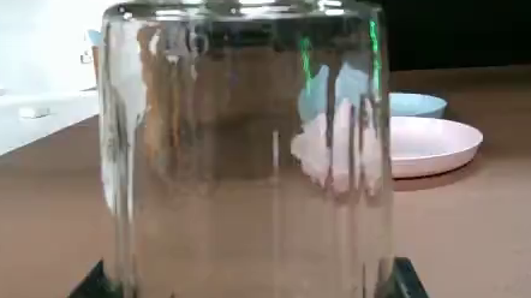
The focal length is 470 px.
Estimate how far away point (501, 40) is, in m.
1.173
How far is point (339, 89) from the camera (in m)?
0.111
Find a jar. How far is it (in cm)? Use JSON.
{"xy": [245, 114], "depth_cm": 10.7}
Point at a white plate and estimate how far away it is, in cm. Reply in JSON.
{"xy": [416, 143], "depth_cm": 50.9}
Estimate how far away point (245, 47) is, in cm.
10.3
